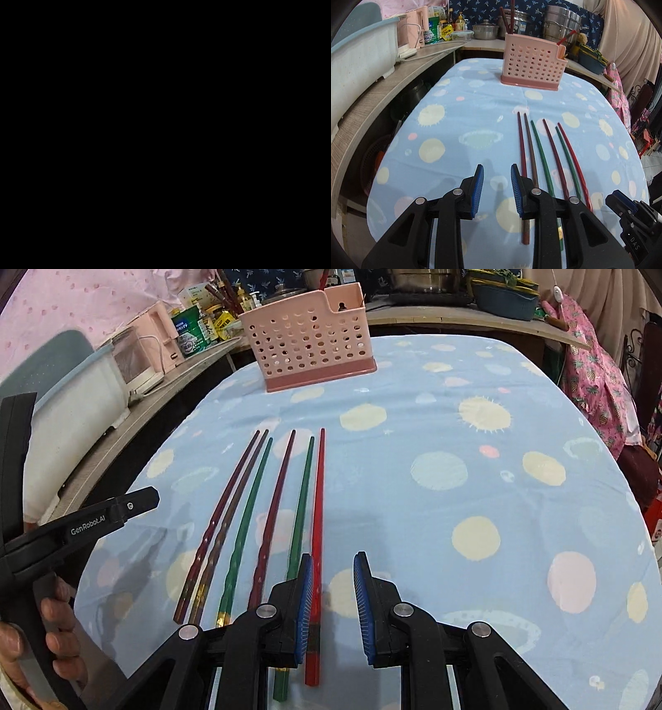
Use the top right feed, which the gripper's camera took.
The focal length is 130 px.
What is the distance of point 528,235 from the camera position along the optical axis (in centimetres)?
12.1

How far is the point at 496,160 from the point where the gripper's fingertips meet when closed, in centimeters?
6.2

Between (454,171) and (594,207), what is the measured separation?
0.241m

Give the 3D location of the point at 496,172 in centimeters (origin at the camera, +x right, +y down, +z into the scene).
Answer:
(-0.1, 5.5, 18.0)

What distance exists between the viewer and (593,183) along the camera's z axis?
0.553ft

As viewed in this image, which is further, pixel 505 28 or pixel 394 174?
pixel 505 28

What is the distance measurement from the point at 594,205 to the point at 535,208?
0.179 m

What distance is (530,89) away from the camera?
0.338 metres

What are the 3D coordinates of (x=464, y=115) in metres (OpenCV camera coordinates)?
(-0.065, -0.036, 0.247)

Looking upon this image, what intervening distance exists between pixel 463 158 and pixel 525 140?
11.2 centimetres

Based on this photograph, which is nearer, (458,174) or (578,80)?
(458,174)

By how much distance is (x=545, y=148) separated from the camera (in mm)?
212

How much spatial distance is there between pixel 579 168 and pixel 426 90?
0.637 m

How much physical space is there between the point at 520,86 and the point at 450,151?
0.264m

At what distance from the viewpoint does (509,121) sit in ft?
0.810

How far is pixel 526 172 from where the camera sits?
7.09 inches

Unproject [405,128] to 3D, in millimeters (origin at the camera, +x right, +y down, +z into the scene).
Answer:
(-191, -13, 215)

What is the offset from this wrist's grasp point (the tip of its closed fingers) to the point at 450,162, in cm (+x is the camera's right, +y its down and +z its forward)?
(-7.1, 0.8, 5.1)

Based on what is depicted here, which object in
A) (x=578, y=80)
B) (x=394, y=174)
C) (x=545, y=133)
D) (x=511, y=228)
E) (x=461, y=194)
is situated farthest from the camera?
(x=578, y=80)

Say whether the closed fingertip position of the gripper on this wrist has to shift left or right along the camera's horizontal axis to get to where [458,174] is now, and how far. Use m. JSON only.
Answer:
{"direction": "left", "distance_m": 0.055}

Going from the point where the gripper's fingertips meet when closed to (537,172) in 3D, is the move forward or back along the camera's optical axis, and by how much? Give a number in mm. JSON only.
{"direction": "forward", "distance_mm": 53}

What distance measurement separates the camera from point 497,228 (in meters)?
0.128

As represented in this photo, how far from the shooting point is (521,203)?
71 mm

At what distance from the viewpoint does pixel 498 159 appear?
19.3 centimetres

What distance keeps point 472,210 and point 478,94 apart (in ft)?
0.904

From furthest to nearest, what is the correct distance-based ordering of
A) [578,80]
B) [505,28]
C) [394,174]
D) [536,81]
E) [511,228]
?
[505,28] > [578,80] > [536,81] > [394,174] > [511,228]

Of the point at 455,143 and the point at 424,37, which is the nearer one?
the point at 455,143
